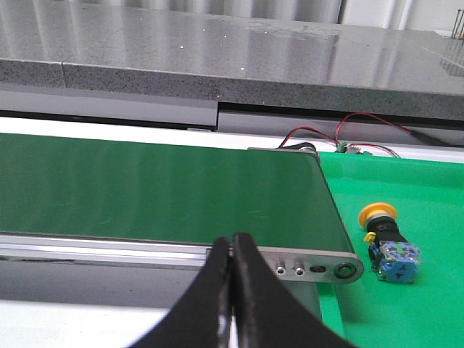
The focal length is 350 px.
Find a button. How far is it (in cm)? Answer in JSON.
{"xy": [387, 241], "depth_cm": 32.0}
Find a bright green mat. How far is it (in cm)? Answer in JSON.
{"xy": [421, 305], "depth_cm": 29.7}
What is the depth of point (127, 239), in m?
0.26
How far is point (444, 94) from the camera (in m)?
0.51
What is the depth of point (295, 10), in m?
1.03
